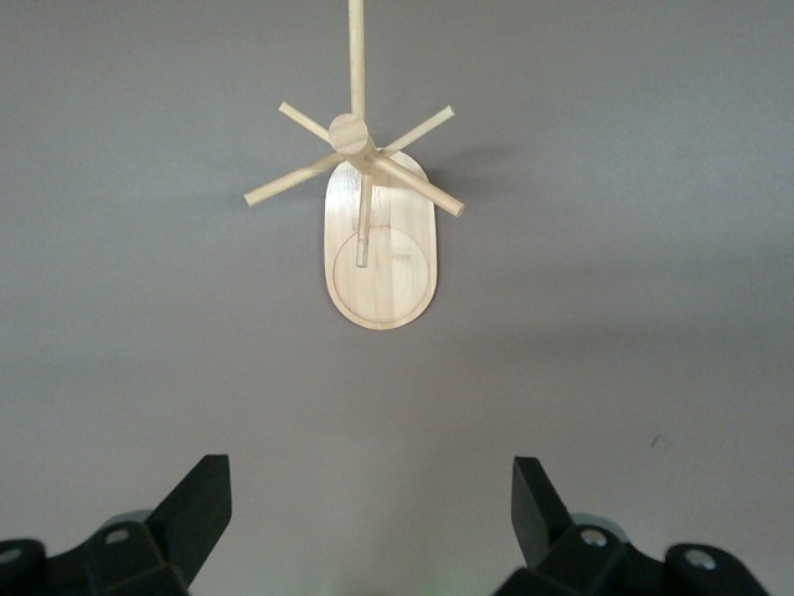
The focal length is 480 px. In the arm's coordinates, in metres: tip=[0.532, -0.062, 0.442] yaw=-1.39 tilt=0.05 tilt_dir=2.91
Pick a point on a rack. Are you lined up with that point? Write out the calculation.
Rack: at (379, 253)
Going straight down, the gripper lands at: (399, 306)
Error right in the picture ≈ -0.024 m
Error up in the picture ≈ 0.066 m
Picture right, in the arm's axes = (cos(yaw), sin(yaw)) = (cos(-1.39), sin(-1.39)) = (0.180, -0.984)
Picture up, in the arm's axes = (-sin(yaw), cos(yaw)) = (0.984, 0.180)
Move = error right × picture right + error up × picture up = -0.024 × (0.180, -0.984) + 0.066 × (0.984, 0.180) = (0.061, 0.035) m
Target = tip + move = (0.532, -0.062) + (0.061, 0.035) = (0.593, -0.027) m
Length of the move = √(0.061² + 0.035²) = 0.070 m
Lined up (within 0.02 m)? 0.070 ≥ 0.02, so no
